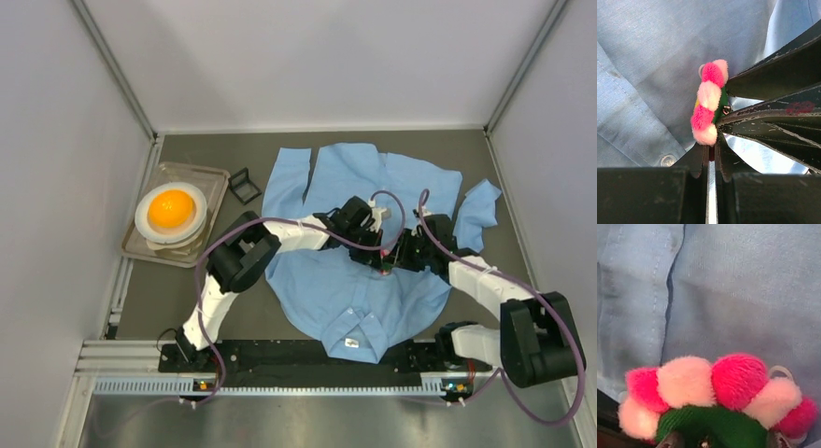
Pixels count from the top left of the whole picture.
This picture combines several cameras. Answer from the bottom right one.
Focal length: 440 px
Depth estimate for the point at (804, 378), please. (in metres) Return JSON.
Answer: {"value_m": 0.142}
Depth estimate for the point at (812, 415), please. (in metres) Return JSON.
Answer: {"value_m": 0.138}
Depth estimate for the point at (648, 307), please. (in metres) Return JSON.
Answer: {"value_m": 0.169}
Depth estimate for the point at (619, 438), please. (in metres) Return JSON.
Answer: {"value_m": 0.141}
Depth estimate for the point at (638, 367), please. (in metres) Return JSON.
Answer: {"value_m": 0.179}
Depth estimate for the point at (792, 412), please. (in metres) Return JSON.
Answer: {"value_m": 0.134}
